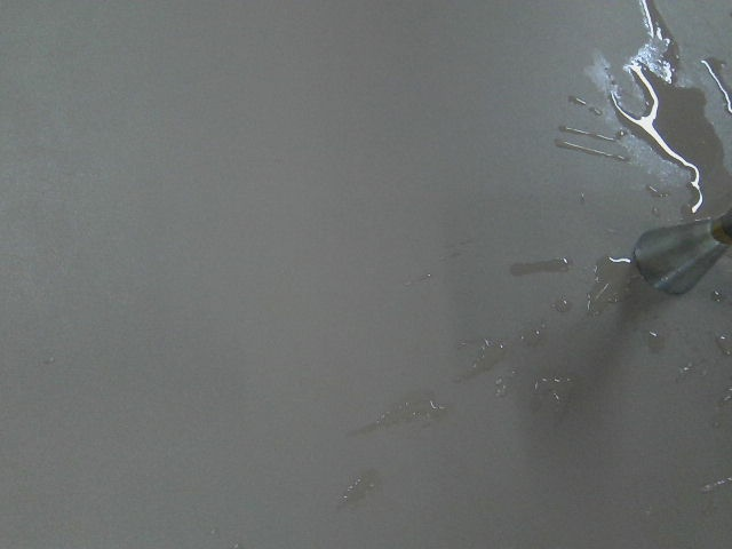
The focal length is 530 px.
The camera sees the point at column 239, row 193 at a depth of 31.7 centimetres.
Of the point at column 725, row 528 and the point at column 472, row 79, the one farther from the camera is the point at column 472, row 79.
The z-distance from the camera to the point at column 389, row 39 is 34.9 centimetres.
The camera is separated from the point at column 594, row 431 by 28.6 centimetres.
In this image, the depth of the point at column 85, row 392 is roughly 28.3 centimetres.
The camera depth at the point at column 177, row 428 is 28.0 centimetres.
